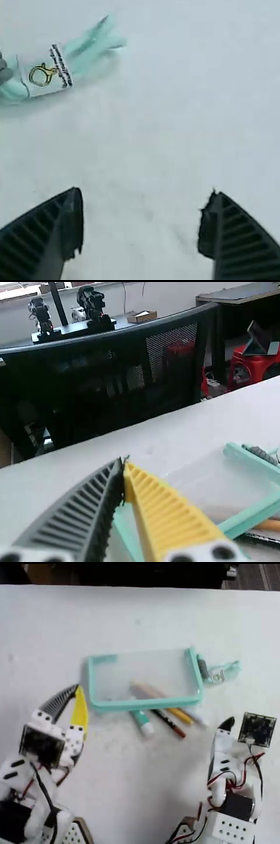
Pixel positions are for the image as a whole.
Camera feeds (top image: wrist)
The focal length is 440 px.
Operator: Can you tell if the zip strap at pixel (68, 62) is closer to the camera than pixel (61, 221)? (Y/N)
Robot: N
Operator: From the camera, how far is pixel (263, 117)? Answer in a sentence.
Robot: I'd say 24.3 cm.
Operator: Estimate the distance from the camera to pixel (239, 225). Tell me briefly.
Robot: 11.7 cm from the camera.
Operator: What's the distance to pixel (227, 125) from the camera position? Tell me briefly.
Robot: Approximately 23.7 cm.
